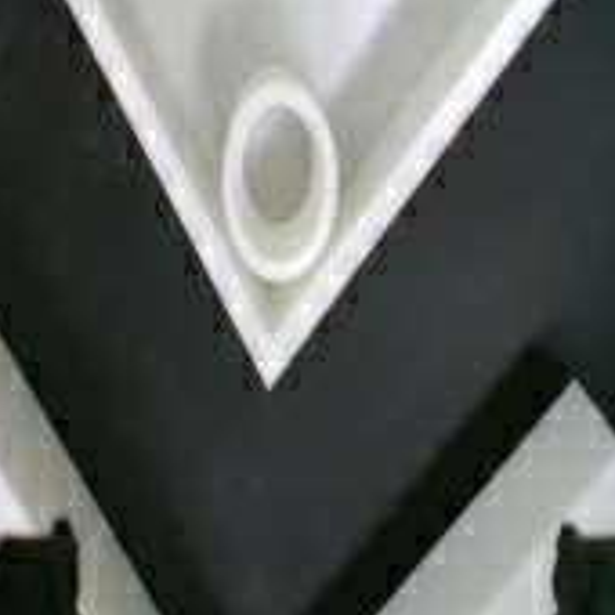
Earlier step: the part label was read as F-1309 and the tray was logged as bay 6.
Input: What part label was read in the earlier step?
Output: F-1309
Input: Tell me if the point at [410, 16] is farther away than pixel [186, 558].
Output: no
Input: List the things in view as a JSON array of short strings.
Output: ["white hollow ring-shaped piece", "white pointed piece with raised edges", "dark surface", "pale angular piece at lower left", "pale angular piece at lower right", "black gripper tips"]
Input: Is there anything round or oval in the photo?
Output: Yes, there is something with an oval outline.
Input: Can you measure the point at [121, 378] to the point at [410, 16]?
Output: approximately 11.7 cm
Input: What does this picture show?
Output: A close view from a gripper of a white hollow piece resting in the corner of a white edged part, with a dark surface and other pale angular parts around it.
